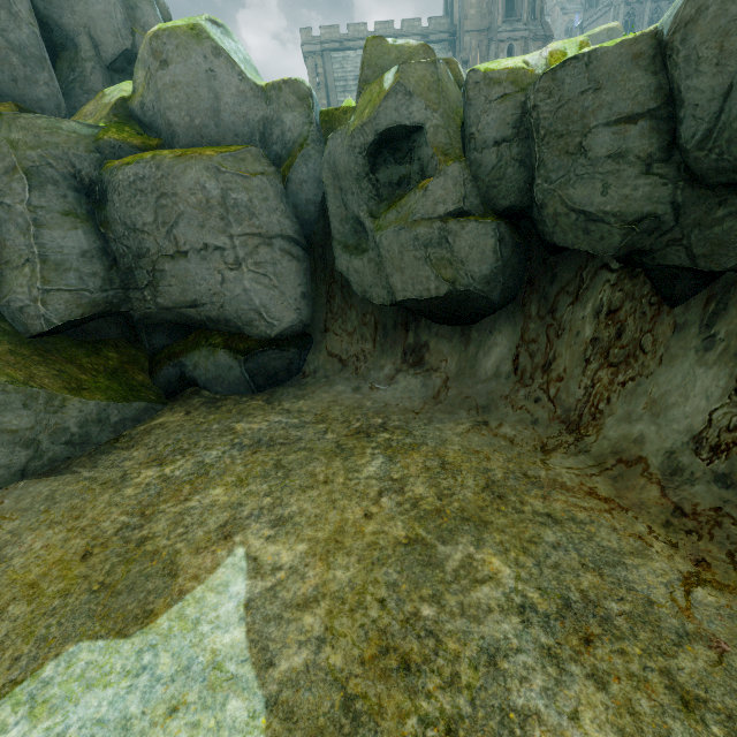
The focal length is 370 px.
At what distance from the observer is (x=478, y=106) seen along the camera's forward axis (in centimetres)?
672

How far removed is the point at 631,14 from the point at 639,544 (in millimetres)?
66775

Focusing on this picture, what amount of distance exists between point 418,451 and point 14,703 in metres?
5.88

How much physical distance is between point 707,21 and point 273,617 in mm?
8187

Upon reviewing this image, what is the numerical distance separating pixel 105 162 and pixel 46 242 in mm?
2393

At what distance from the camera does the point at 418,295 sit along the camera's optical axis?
7.75 meters

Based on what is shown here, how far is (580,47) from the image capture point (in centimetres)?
597

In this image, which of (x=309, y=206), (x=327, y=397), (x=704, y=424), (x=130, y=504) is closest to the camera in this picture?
(x=704, y=424)

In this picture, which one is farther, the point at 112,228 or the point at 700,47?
the point at 112,228

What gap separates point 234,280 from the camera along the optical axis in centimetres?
911

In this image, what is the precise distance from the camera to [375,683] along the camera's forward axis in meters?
3.64

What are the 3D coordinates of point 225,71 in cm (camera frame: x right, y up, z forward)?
(-350, 725, 901)

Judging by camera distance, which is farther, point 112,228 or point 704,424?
point 112,228

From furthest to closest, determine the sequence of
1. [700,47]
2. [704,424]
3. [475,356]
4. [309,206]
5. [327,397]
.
1. [309,206]
2. [327,397]
3. [475,356]
4. [704,424]
5. [700,47]

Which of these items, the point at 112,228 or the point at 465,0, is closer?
the point at 112,228

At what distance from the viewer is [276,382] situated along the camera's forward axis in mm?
10266

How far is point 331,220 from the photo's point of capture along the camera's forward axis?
30.5ft

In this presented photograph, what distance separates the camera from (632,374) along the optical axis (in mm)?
6230

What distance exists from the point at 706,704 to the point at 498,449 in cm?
387

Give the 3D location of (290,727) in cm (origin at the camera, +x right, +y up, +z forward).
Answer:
(-72, -331, 340)

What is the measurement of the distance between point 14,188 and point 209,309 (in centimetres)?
443

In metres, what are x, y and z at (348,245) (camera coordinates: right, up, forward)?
(-0.51, 3.08, 9.26)

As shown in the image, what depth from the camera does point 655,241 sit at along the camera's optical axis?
5.45 meters
